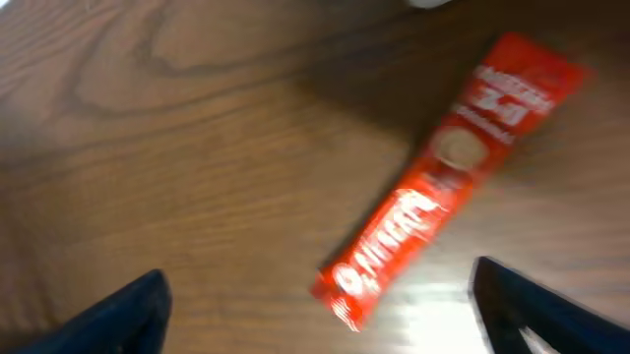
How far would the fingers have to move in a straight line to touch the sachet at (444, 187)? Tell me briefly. Around 8.8 cm to the sachet at (444, 187).
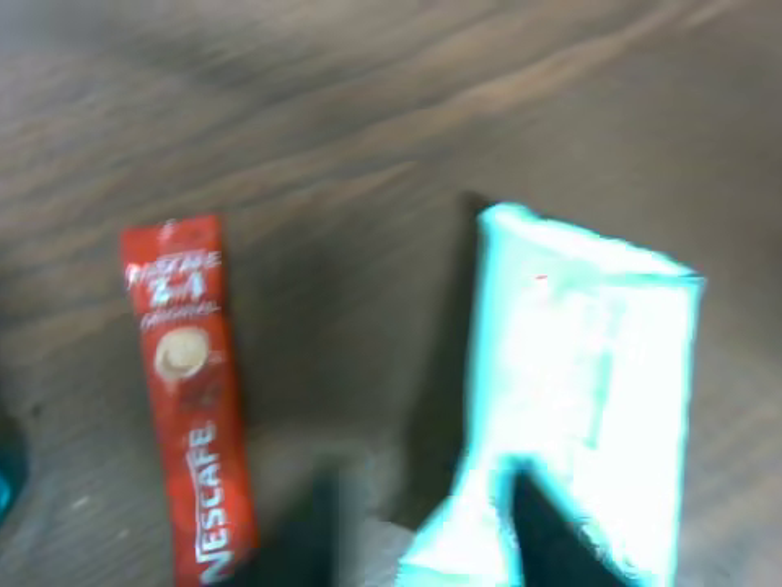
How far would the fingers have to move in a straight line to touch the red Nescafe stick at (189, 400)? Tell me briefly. Around 11.0 cm to the red Nescafe stick at (189, 400).
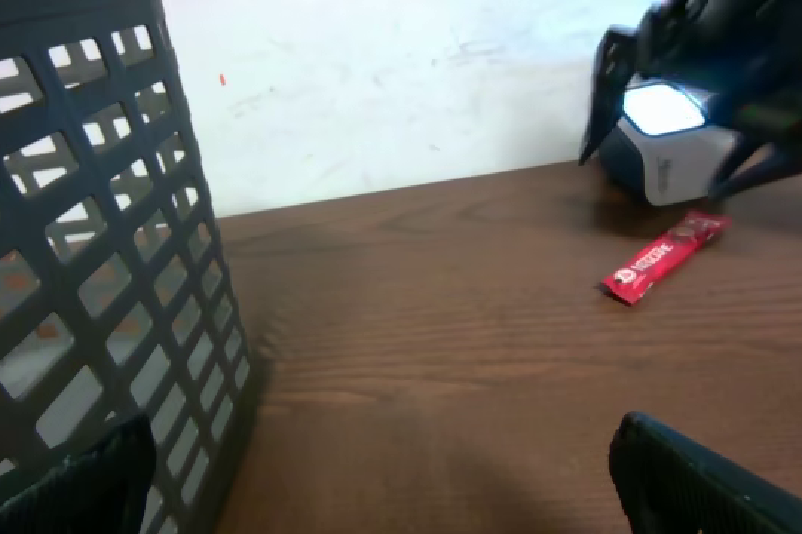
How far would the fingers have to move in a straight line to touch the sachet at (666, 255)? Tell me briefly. Around 36.5 cm to the sachet at (666, 255).
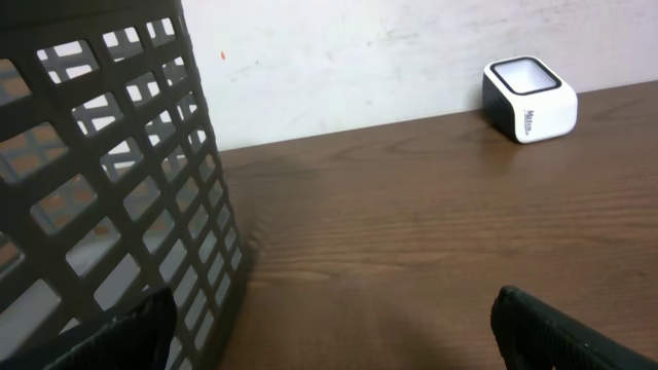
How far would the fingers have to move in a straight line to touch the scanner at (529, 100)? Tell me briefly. Around 43.8 cm to the scanner at (529, 100).
